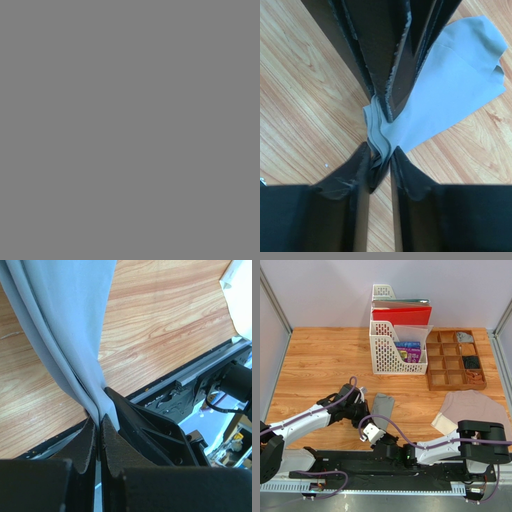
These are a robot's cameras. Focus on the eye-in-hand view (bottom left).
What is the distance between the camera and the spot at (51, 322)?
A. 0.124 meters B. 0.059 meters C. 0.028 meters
A
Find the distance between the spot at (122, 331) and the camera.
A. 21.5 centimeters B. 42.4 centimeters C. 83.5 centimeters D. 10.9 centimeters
A
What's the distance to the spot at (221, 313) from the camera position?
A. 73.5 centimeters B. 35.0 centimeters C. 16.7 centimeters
B
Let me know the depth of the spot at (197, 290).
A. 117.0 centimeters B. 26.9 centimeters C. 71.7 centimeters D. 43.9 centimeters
B
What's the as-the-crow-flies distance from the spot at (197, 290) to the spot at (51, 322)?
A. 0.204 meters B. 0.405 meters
A
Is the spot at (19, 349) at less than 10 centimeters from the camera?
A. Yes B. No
B
